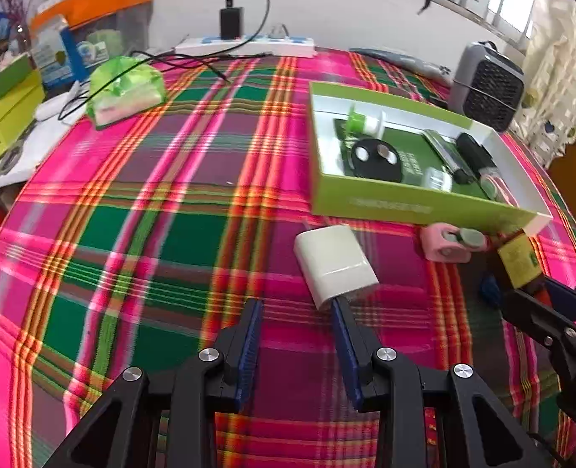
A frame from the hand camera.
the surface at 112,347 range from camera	10.7 cm.
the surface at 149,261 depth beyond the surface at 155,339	2.5 cm.
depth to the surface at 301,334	12.3 cm.
